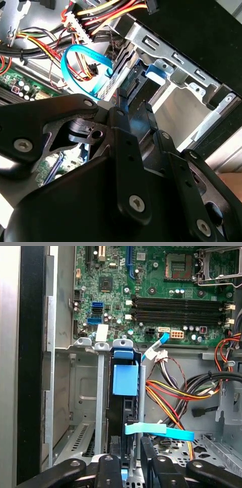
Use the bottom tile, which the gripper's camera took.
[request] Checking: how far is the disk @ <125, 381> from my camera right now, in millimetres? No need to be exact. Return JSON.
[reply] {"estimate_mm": 172}
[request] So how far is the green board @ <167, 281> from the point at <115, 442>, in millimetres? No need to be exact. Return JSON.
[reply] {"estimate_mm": 256}
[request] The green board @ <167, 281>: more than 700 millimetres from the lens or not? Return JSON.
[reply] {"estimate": false}
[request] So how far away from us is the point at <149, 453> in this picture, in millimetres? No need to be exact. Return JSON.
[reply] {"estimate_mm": 124}
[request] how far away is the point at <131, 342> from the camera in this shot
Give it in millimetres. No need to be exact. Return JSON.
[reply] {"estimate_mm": 169}
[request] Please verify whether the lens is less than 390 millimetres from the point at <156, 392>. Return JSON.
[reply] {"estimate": true}
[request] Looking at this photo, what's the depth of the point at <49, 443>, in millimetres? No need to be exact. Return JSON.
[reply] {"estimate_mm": 163}
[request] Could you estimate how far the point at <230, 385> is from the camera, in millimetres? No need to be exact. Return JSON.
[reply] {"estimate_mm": 272}
